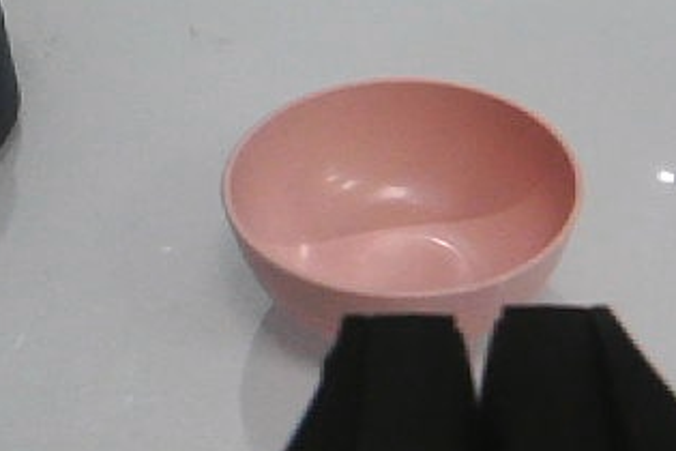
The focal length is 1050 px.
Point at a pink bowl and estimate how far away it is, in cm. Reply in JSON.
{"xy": [385, 196], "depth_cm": 45.0}
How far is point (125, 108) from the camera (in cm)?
53.4
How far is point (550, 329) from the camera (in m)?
0.110
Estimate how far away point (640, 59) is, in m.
0.596
